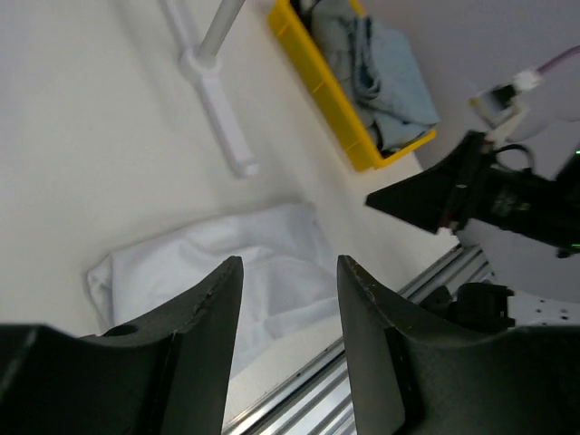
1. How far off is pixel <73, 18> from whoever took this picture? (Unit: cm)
45.1 centimetres
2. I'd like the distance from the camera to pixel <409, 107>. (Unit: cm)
67.6 centimetres
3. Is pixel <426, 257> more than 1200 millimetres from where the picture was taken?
No
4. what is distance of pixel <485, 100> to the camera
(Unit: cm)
35.5 centimetres
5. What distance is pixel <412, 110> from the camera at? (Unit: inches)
27.0 inches
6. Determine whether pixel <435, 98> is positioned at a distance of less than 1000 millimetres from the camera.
Yes
